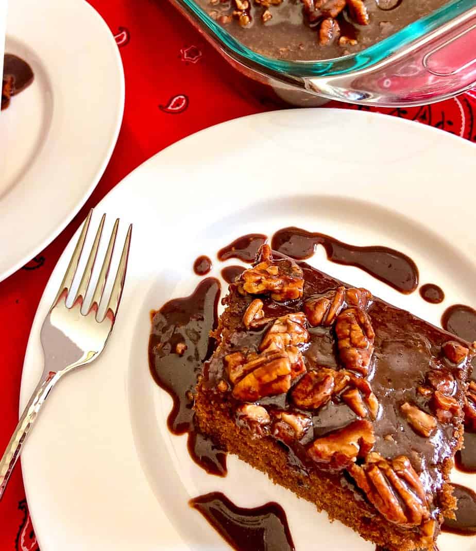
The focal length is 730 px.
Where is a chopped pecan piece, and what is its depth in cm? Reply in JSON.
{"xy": [393, 488], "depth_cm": 26.8}
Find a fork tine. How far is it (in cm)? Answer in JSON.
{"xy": [119, 278], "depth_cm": 32.6}
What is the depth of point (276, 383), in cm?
27.7
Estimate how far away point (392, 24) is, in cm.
35.9
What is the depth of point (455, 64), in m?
0.335
